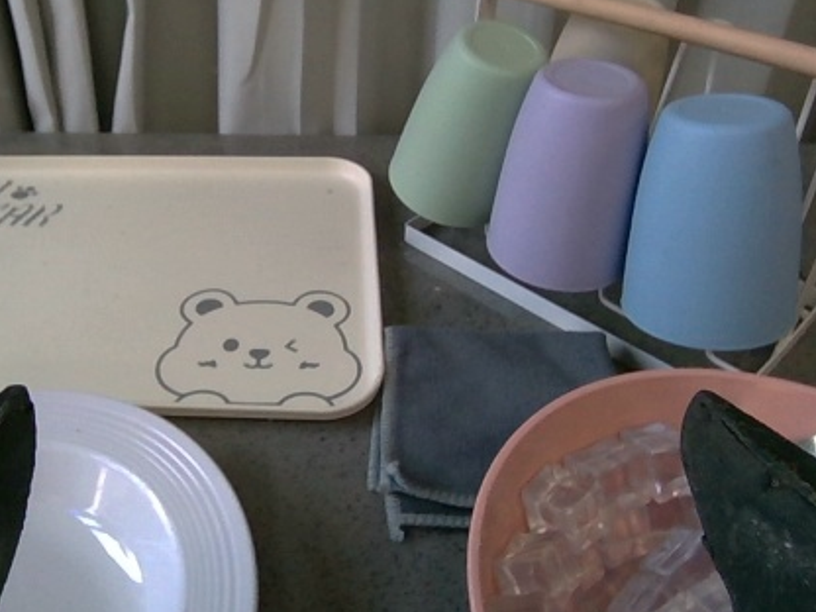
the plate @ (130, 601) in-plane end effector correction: 3.0 in to the left and 8.7 in down
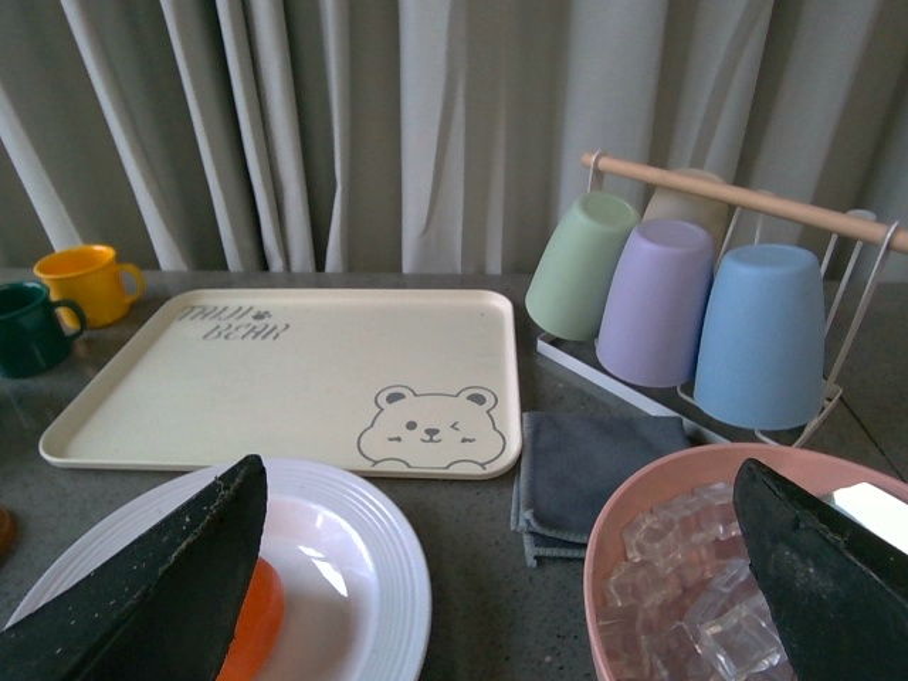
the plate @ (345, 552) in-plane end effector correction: 2.9 in to the left and 8.2 in down
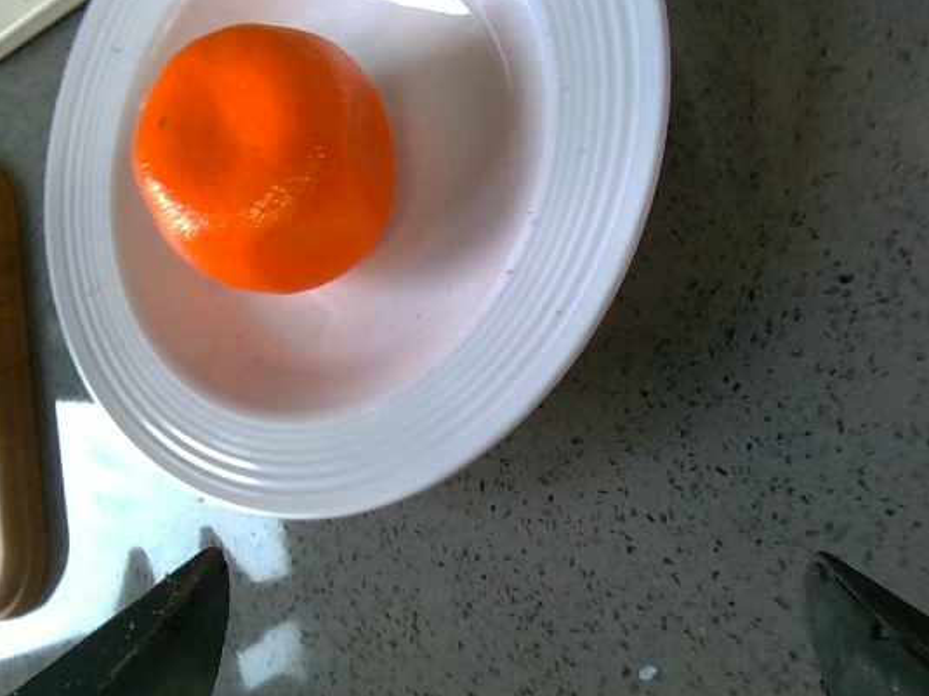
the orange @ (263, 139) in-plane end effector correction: 2.3 in to the left and 1.7 in up
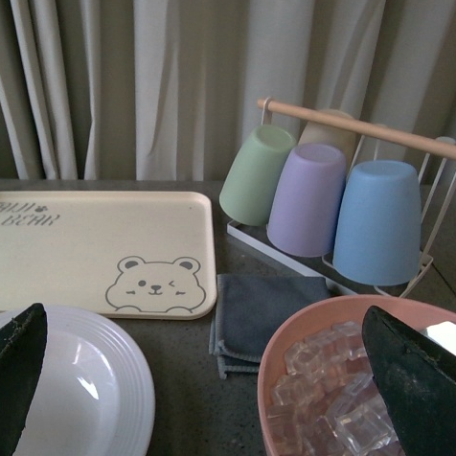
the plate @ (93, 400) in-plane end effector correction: 3.0 in to the left and 8.7 in down
